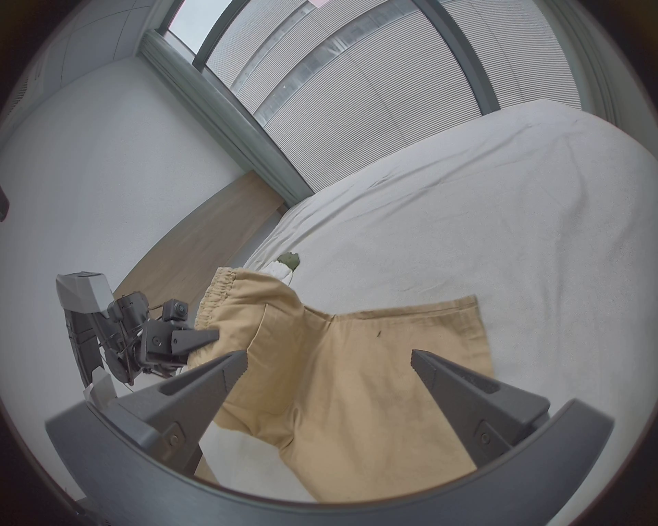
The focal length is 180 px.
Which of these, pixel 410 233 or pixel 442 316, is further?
pixel 410 233

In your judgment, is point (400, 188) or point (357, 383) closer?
point (357, 383)

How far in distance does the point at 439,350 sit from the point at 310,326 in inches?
7.95

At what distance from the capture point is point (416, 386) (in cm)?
16.1

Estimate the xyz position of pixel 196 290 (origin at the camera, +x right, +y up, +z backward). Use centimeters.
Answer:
(-73.8, -14.7, -85.9)

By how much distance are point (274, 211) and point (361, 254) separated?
1.176 m

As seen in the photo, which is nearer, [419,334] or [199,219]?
[419,334]

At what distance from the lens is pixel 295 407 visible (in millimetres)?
229

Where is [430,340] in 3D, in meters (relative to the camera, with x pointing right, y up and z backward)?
(0.125, -0.092, -0.186)

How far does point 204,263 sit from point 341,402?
1054mm

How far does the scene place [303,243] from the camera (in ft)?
2.214

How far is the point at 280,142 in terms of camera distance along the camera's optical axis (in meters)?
1.197

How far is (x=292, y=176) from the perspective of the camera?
1276mm

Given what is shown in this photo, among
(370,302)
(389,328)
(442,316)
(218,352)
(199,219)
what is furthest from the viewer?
(199,219)

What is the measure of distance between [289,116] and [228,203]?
0.760 meters

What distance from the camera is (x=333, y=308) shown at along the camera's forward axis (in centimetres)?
34.1

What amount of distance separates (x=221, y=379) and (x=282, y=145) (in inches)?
60.49

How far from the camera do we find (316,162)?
1.230 metres

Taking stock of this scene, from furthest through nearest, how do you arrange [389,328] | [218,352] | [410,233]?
[410,233] > [389,328] > [218,352]

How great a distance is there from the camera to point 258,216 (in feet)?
4.128

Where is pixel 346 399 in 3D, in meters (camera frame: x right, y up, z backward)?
(0.025, -0.178, -0.199)

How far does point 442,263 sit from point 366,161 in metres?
1.120

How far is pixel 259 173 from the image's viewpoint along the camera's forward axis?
1.283m
